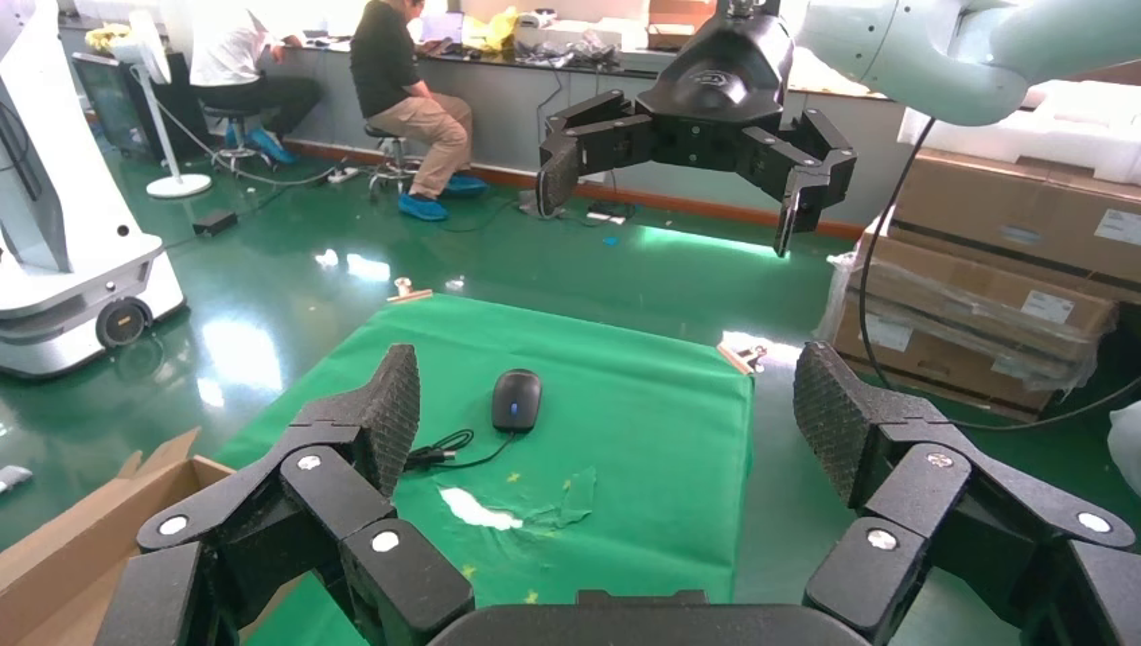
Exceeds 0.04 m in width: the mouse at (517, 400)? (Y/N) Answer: Y
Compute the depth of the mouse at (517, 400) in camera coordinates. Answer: Somewhere near 0.733 m.
